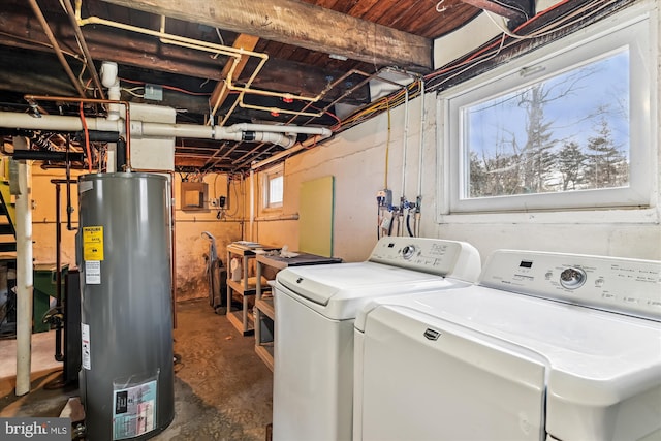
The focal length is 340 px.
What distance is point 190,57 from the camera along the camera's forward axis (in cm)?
206

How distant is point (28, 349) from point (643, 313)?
3.51 meters

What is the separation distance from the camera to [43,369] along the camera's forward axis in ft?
9.54

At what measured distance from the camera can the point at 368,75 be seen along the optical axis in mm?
2158

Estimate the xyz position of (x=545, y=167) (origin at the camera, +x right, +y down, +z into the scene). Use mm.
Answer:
(960, -235, 1526)

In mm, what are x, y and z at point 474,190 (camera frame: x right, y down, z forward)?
(795, -165, 1890)

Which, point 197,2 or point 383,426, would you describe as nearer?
point 383,426

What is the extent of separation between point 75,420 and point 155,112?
2.05 meters

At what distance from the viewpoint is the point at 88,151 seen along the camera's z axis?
6.91ft

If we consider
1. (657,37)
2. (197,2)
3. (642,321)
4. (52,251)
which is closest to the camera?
(642,321)

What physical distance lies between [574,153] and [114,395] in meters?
2.57

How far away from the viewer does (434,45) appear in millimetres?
2012

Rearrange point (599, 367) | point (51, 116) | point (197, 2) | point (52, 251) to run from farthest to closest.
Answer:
point (52, 251), point (51, 116), point (197, 2), point (599, 367)

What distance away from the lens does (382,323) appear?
981 mm

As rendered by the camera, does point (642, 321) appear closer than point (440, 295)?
Yes

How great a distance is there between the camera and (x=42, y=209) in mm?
4734

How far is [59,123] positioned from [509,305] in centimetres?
278

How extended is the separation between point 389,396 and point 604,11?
1.54 meters

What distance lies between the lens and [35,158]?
233 centimetres

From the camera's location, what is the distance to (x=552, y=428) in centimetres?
59

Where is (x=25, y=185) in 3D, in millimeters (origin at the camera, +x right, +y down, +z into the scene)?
(-2180, -251, 2445)

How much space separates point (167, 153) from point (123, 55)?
0.81m

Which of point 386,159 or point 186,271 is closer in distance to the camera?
point 386,159
